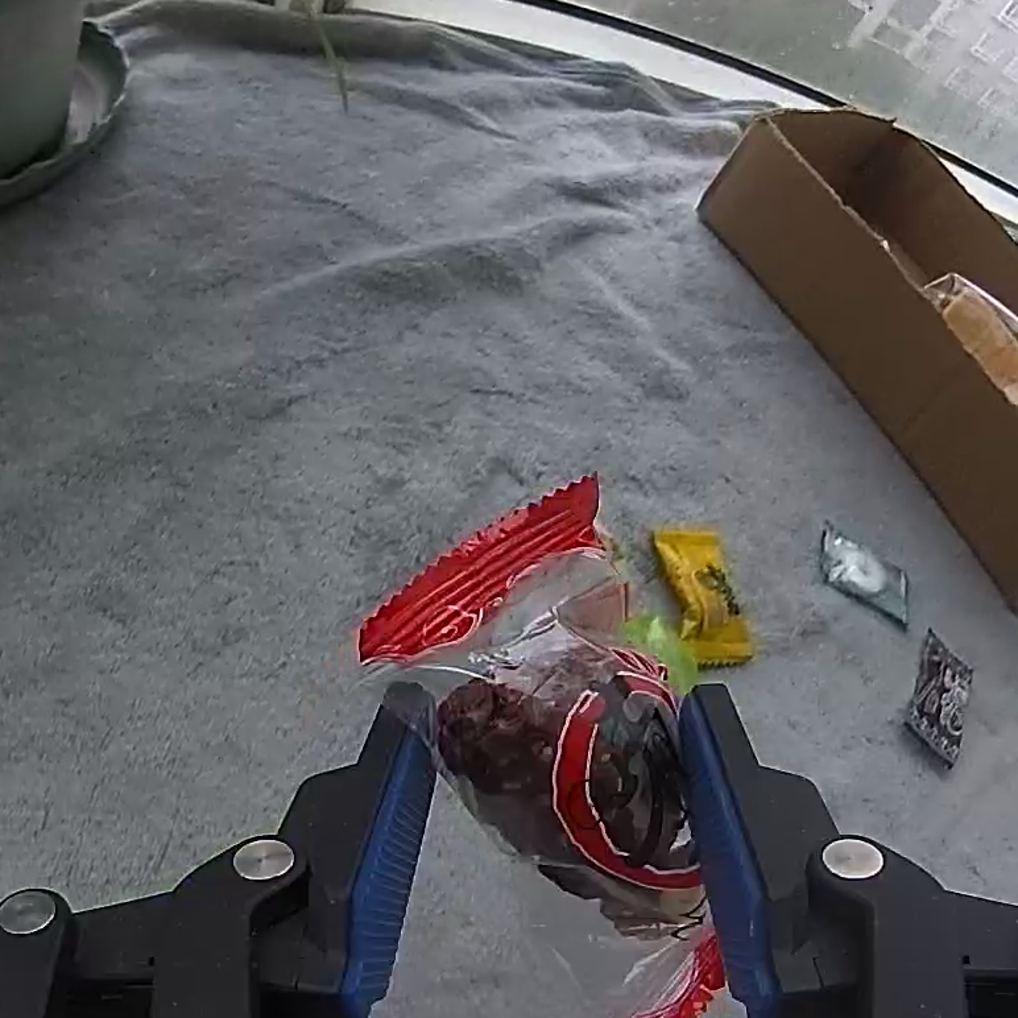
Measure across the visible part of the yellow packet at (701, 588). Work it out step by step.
Real size ≈ 4.6 cm
Endpoints: (683, 529), (726, 665)
Size in the image = √((726 − 683)² + (665 − 529)²) = 143 px
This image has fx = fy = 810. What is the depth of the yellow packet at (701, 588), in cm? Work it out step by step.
Distance from the camera = focal length × real size ÷ size in the image = 810 × 4.6 ÷ 143 = 26.1 cm
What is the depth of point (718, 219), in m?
0.37
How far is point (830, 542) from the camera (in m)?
0.29
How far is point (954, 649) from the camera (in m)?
0.29
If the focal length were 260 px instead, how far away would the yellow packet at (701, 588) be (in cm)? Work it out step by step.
Distance from the camera = focal length × real size ÷ size in the image = 260 × 4.6 ÷ 143 = 8.4 cm
